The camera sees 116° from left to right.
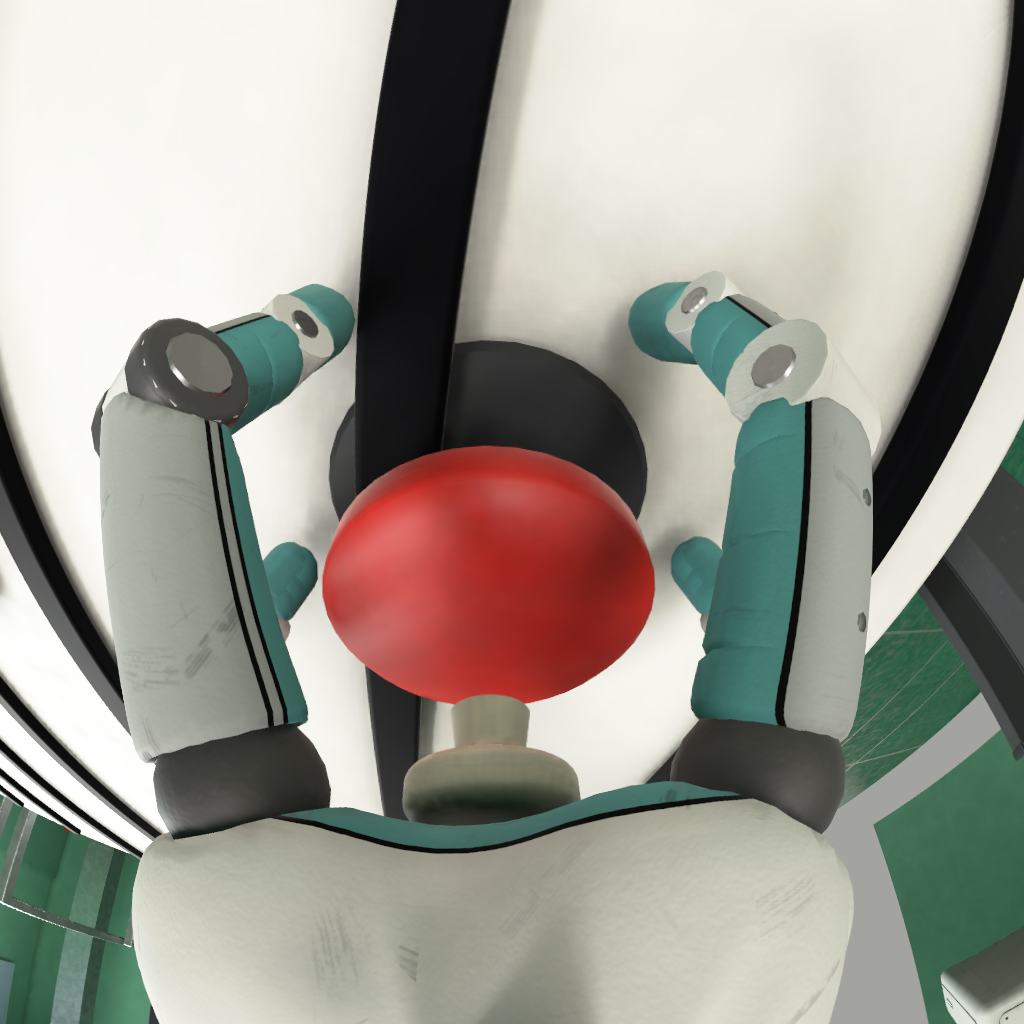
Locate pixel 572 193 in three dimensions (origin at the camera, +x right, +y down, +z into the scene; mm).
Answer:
(15, -76, 104)

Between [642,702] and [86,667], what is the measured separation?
0.302 m

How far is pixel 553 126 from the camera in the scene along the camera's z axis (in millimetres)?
94

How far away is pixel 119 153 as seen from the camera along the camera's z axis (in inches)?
3.25

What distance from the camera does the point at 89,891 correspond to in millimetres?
2019

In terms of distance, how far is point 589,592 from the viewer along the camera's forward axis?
107mm

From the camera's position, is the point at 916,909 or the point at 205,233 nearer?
the point at 205,233

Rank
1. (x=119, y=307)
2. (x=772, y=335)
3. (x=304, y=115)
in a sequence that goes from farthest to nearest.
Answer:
(x=119, y=307), (x=304, y=115), (x=772, y=335)

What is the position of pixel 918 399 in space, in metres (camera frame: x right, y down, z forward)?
(0.140, -0.039, 0.132)

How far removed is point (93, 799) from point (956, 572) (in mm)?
1176

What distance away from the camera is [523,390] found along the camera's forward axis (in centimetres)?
13.1

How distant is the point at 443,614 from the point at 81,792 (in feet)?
2.324

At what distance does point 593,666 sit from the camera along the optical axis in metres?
0.124

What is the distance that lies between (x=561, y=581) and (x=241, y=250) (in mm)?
116

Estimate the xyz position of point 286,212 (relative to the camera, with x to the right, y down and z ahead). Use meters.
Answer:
(-0.056, -0.075, 0.102)

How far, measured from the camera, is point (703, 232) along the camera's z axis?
110 millimetres

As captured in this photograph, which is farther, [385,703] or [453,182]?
[385,703]

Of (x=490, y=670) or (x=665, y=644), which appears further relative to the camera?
(x=665, y=644)

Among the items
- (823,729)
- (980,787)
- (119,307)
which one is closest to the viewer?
(823,729)

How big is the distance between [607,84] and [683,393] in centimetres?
8.8

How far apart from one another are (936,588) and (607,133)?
0.814 meters

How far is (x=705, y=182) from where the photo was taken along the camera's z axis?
4.00 inches

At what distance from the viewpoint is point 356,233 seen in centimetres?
10.8
